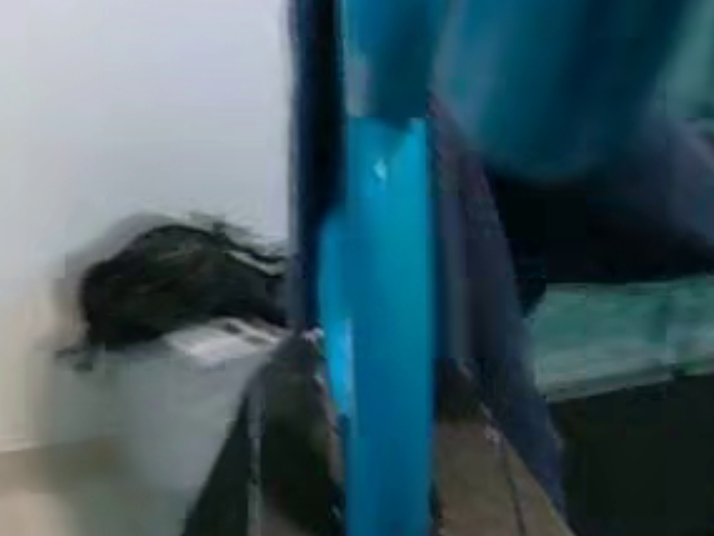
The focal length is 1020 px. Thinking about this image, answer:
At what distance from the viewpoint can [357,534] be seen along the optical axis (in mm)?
74

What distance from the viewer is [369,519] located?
7.3cm

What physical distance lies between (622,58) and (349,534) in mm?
66

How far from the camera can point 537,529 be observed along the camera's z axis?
78 millimetres

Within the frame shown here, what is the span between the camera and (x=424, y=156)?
0.259ft

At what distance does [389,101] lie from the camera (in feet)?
0.23

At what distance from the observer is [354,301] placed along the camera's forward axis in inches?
2.86

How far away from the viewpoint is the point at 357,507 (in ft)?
0.24

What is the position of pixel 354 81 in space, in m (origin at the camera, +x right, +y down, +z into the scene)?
(0.000, -0.013, 0.072)

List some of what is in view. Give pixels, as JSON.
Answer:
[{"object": "blue hanger", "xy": [389, 88]}]

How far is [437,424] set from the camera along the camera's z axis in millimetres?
83

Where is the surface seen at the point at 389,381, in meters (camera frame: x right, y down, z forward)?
(0.002, 0.008, 0.072)
